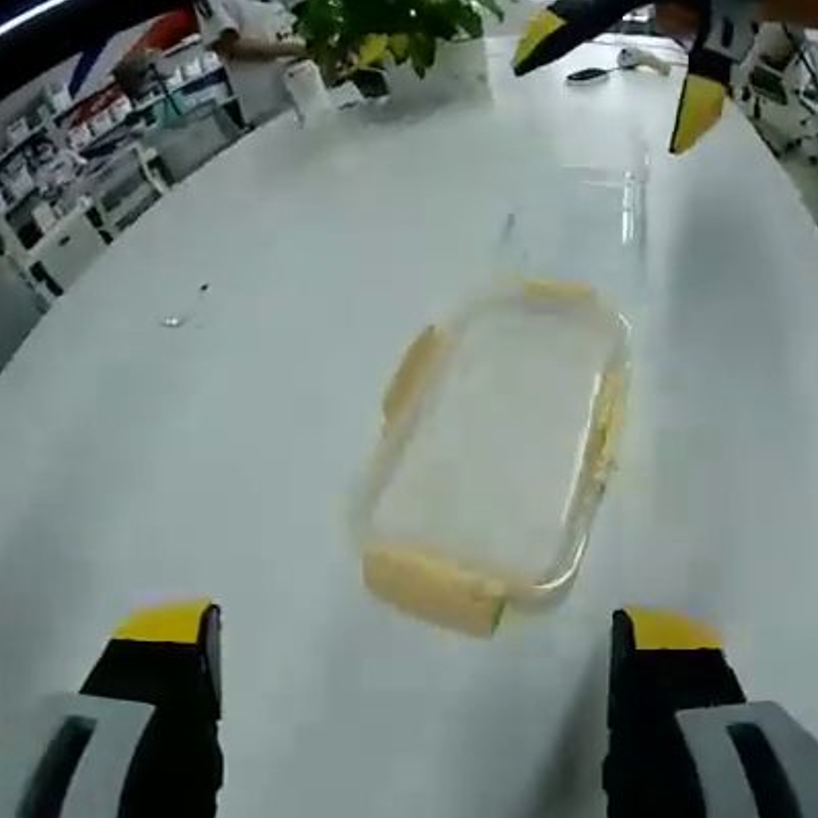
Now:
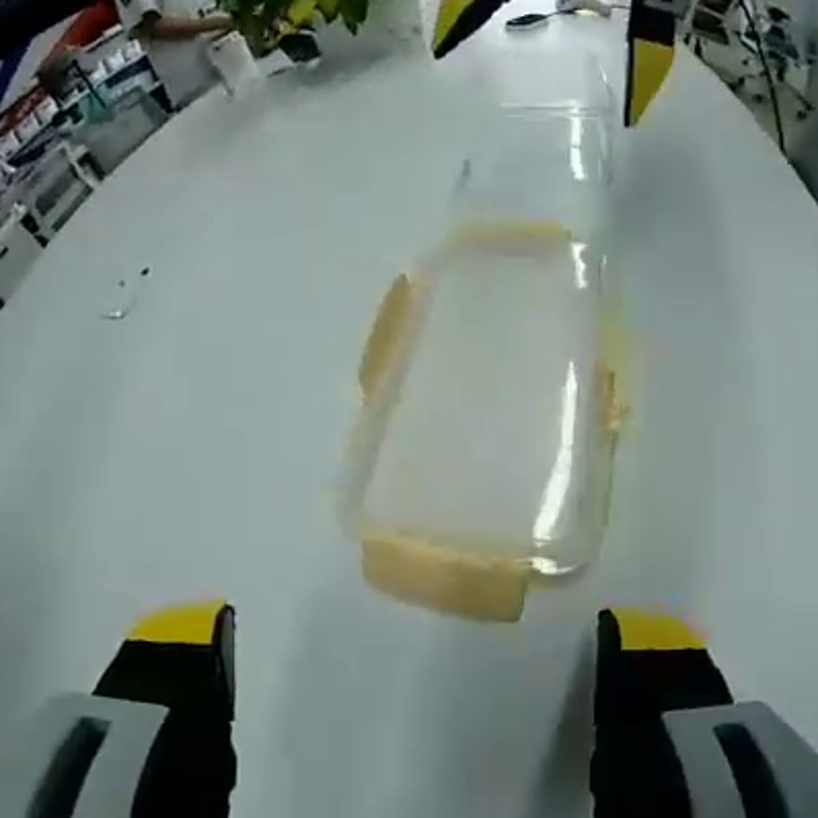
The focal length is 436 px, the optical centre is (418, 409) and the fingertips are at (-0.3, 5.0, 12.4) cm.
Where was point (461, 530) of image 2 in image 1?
[456, 551]
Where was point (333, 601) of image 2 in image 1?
[340, 606]
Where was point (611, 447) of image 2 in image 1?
[598, 494]
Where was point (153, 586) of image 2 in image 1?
[163, 582]
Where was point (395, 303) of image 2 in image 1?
[421, 350]
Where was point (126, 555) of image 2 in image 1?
[150, 547]
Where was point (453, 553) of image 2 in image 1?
[445, 572]
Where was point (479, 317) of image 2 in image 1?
[502, 368]
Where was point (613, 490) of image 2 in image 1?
[593, 530]
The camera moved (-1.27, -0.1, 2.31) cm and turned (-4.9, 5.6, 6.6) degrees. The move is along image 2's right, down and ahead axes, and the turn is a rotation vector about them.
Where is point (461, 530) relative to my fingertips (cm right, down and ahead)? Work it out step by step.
Same point in image 1: (456, 551)
Lens distortion: small
Corrected for the turn = (456, 551) rotated by (4.9, -5.6, -6.6) degrees = (426, 508)
Shift in x = 426 - 461 = -35 px
Pixels from centre = 426 - 418 = 8 px
Depth = (focal length * move right - pixels from centre * move ahead) / shift = (436 * (-1.27) - 8 * 2.31) / (-35) = (-553.72 - 18.48) / (-35) = -572.2 / (-35) = 16.3 cm
Right of the camera = (x - centre x) * depth / focal length = (461 - 418) * 16.3 / 436 = 1.6 cm
Down from the camera = (y - centre y) * depth / focal length = (530 - 409) * 16.3 / 436 = 4.5 cm
From the fingertips = (right, down, depth) - fingertips = (1.6, 4.5, 16.3) - (-0.3, 5.0, 12.4) = (1.9, -0.5, 3.9) cm
Between the fingers? no
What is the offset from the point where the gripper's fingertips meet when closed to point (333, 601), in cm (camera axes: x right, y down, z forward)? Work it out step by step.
Same point in image 1: (340, 606)
Lens distortion: too large to triangulate
Depth by eye ≈ 16.4 cm
Right of the camera ≈ -3.5 cm
Down from the camera ≈ 7.8 cm
From the fingertips = (right, down, depth) - fingertips = (-3.5, 7.8, 16.4) - (-0.3, 5.0, 12.4) = (-3.2, 2.8, 4.0) cm
Between the fingers? no
